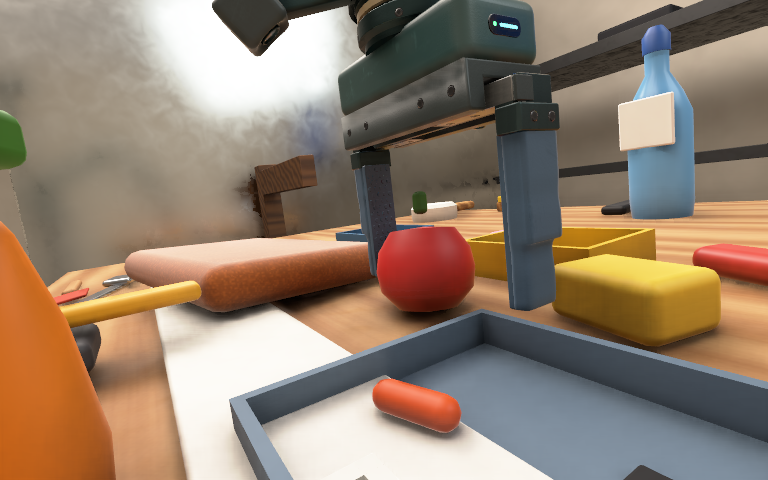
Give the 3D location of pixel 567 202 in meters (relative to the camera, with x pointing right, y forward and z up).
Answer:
(1.099, 2.359, 0.225)

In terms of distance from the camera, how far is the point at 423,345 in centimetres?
15.7

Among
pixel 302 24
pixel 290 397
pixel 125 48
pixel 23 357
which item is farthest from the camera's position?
pixel 302 24

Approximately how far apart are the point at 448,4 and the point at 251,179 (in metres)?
1.349

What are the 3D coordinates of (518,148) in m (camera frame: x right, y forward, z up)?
(0.052, 0.154, 0.036)

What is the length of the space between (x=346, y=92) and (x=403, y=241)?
9.5cm

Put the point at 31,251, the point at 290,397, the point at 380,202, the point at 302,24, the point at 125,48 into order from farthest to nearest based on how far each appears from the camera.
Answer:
the point at 302,24 → the point at 125,48 → the point at 31,251 → the point at 380,202 → the point at 290,397

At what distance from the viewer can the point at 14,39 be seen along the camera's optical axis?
1.060 metres

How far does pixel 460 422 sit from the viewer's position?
11.3 cm

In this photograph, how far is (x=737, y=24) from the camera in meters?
1.336

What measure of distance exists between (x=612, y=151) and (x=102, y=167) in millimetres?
2263

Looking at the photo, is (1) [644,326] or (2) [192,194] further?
(2) [192,194]

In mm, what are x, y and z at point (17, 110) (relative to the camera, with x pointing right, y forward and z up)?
(-994, 1069, 351)

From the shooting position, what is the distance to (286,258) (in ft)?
0.915

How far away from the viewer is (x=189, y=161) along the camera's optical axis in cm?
129.5

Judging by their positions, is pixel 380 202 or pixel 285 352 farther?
pixel 380 202

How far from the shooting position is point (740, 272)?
221 mm

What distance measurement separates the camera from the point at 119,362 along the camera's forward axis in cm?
21.7

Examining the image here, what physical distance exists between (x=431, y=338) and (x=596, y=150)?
2370mm

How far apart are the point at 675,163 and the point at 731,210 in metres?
0.103

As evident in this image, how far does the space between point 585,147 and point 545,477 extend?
2.457m

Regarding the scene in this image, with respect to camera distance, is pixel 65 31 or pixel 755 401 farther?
pixel 65 31

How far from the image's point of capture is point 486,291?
0.882ft
